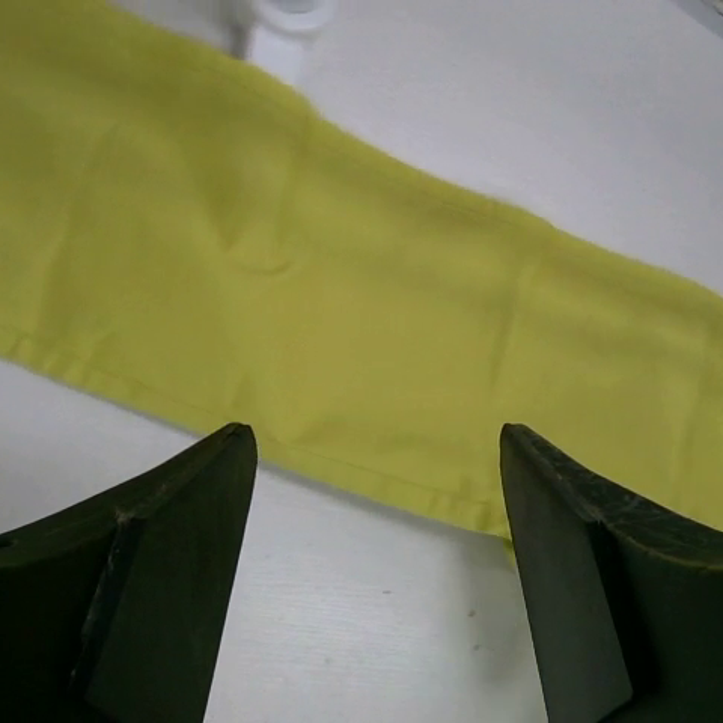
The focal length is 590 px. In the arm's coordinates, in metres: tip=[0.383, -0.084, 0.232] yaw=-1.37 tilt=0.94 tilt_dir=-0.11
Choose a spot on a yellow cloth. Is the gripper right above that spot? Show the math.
Yellow cloth: pixel (145, 225)
Where the gripper would land: (250, 395)
Error right in the picture ≈ -0.056 m
Error up in the picture ≈ 0.093 m
Picture right, in the arm's axes = (cos(yaw), sin(yaw)) = (cos(-1.37), sin(-1.37)) = (0.199, -0.980)
Picture up, in the arm's axes = (-sin(yaw), cos(yaw)) = (0.980, 0.199)
Move = error right × picture right + error up × picture up = -0.056 × (0.199, -0.980) + 0.093 × (0.980, 0.199) = (0.080, 0.073) m
New position = tip + move = (0.383, -0.084) + (0.080, 0.073) = (0.463, -0.011) m
Length of the move = √(0.080² + 0.073²) = 0.108 m
Lined up (within 0.02 m)? 0.108 ≥ 0.02, so no
